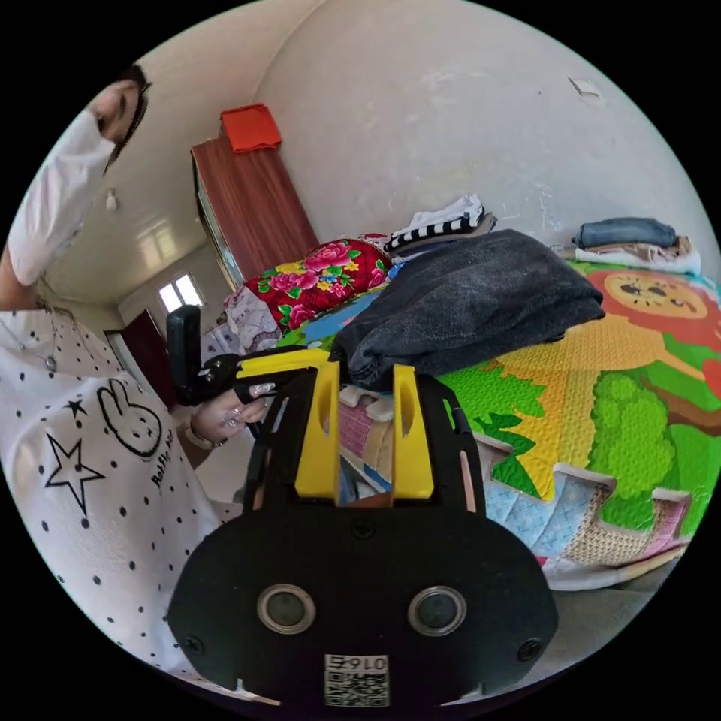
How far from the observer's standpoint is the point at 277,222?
1.287 m

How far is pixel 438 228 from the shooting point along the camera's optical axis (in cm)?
61.3

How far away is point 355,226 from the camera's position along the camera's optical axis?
1212 mm

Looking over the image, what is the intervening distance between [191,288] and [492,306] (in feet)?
17.807

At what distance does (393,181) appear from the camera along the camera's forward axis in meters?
0.846

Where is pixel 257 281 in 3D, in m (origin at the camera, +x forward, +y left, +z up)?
(0.918, 0.523, 0.422)

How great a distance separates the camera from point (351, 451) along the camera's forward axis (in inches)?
9.95

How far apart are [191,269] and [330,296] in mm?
4781

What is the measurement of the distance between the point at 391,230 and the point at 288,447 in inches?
50.70

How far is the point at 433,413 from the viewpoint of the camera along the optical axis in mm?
84

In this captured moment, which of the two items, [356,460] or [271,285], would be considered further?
[271,285]

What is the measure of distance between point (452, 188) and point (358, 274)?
23.67 inches

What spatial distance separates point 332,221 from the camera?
1.318 m

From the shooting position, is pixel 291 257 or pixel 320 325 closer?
pixel 320 325

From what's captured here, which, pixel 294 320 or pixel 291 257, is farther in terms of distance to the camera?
pixel 291 257

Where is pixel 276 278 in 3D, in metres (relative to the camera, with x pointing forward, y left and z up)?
(0.899, 0.412, 0.418)

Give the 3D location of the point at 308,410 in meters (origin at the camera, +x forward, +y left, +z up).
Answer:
(0.084, 0.023, -0.018)

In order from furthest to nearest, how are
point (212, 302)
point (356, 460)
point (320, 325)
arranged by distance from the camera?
1. point (212, 302)
2. point (320, 325)
3. point (356, 460)

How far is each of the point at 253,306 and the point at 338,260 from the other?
452 mm

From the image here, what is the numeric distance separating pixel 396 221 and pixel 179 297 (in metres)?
4.912

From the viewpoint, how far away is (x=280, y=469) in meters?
0.063

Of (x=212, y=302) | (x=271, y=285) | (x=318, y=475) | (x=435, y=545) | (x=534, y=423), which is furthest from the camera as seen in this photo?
(x=212, y=302)

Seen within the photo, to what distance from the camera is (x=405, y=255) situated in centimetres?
78.2
